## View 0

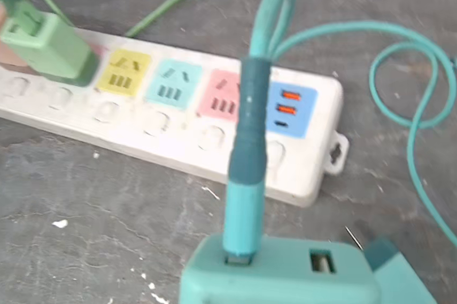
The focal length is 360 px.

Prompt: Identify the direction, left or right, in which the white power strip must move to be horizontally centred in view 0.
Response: right

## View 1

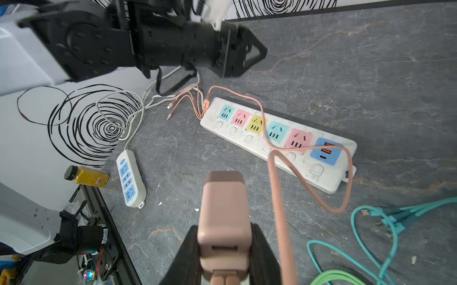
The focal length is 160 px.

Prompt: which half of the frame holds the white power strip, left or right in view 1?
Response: left

